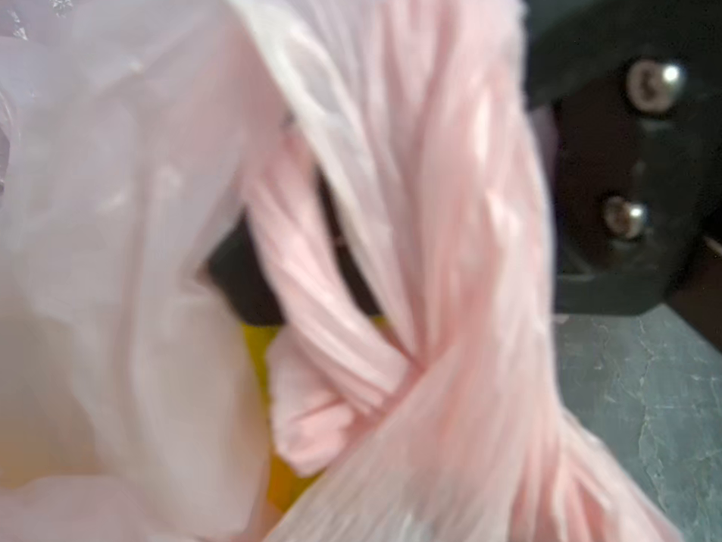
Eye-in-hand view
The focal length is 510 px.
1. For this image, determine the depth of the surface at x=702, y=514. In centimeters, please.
24.9 cm
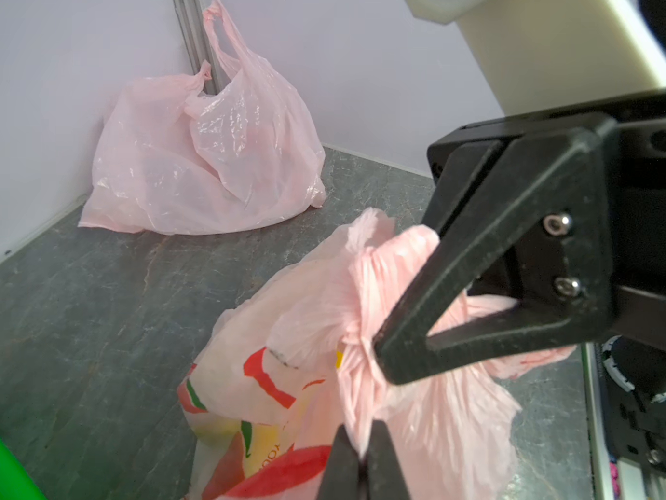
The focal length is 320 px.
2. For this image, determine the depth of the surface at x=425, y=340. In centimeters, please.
8.3 cm
